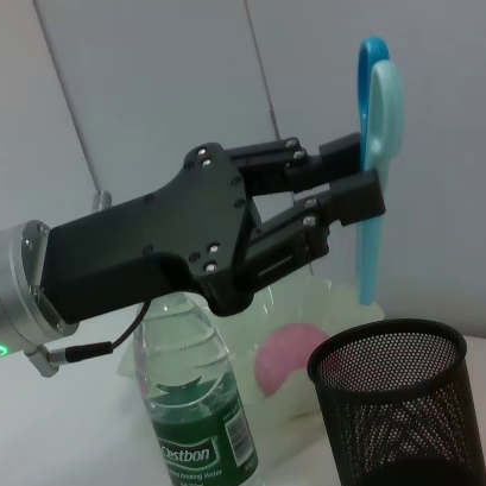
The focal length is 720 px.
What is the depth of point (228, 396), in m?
0.44
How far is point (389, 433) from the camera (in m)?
0.37
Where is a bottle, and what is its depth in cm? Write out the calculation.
Pixel: (184, 374)
Opposite edges: (153, 426), (239, 397)
Apparent span = √((239 - 153)² + (426 - 397)²) = 91 px
True span ≈ 5.6 cm
Depth = focal length · true span / apparent span = 720 · 5.6 / 91 = 44.3 cm
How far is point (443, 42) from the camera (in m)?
0.51
